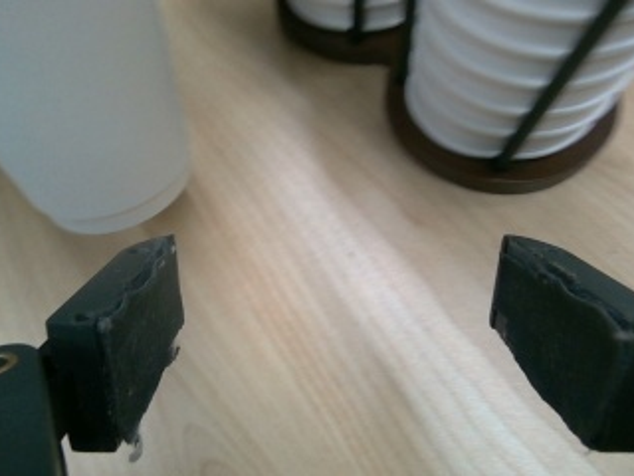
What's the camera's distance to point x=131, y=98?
0.135 m
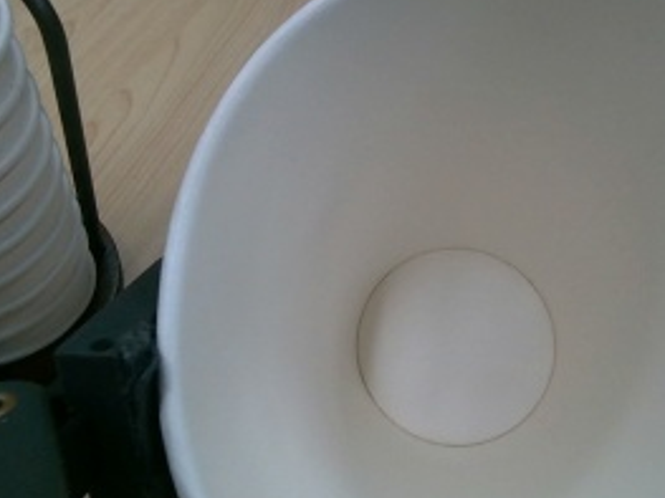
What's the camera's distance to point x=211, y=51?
0.381 m
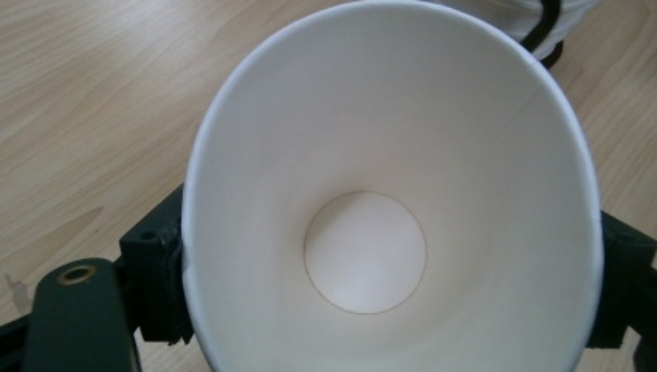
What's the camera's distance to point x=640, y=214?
0.227 m
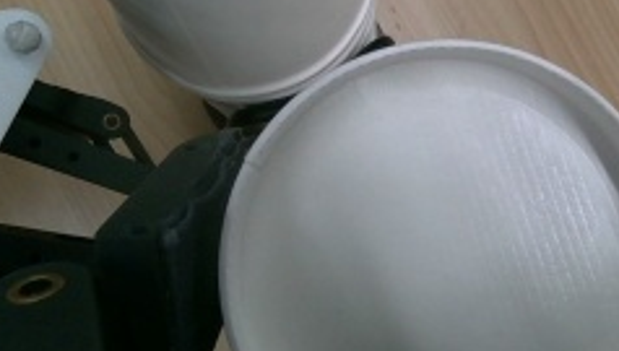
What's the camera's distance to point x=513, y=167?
0.078 m
